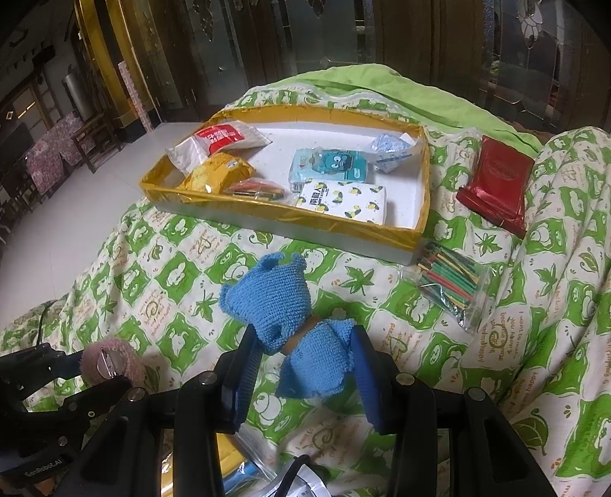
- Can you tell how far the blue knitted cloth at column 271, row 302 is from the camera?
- ~10.7 centimeters
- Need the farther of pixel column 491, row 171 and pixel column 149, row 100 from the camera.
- Pixel column 149, row 100
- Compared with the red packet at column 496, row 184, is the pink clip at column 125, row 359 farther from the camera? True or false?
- False
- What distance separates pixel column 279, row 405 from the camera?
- ~13.8 centimeters
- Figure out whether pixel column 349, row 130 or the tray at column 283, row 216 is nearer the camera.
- The tray at column 283, row 216
